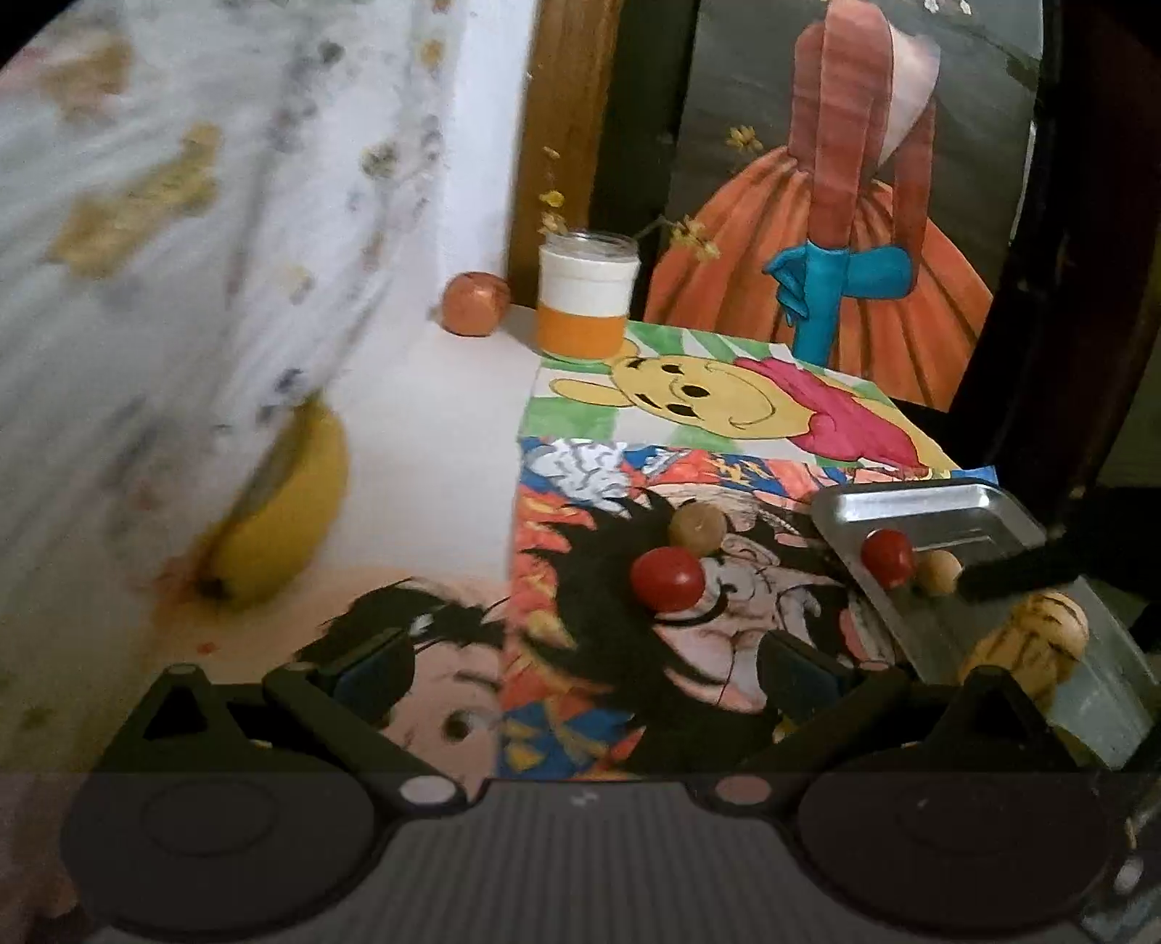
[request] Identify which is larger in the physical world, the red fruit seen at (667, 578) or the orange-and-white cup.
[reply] the orange-and-white cup
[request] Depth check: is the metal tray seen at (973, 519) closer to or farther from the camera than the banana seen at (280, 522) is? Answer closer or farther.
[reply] farther
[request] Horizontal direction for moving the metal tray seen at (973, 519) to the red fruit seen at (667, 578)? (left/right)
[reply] left
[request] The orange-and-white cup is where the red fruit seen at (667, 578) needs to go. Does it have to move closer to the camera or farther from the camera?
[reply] farther
